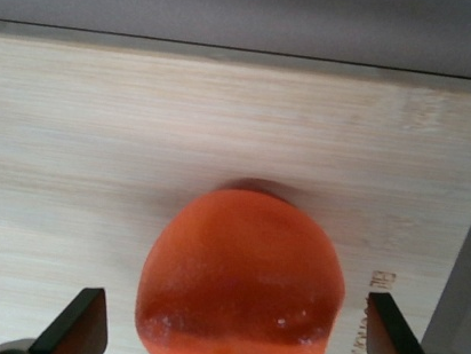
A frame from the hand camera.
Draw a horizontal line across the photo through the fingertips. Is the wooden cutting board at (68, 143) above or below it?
The wooden cutting board at (68, 143) appears above the fingertips in the photo.
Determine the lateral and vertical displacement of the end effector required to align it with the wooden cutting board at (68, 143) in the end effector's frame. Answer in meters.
You'd move 0.068 m to the left and 0.063 m up.
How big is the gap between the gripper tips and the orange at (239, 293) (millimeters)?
roughly 35 mm
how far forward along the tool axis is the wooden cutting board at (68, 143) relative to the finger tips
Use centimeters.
Roughly 1.5 cm ahead of the tips.
